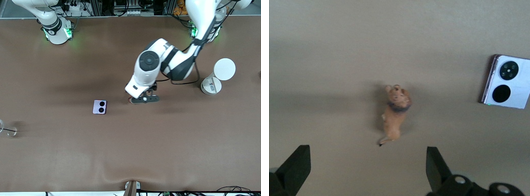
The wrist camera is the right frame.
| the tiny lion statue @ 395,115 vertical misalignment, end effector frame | Up by 7 mm. |
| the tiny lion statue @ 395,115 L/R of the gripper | Right. |
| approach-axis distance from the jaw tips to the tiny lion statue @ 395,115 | 120 mm. |
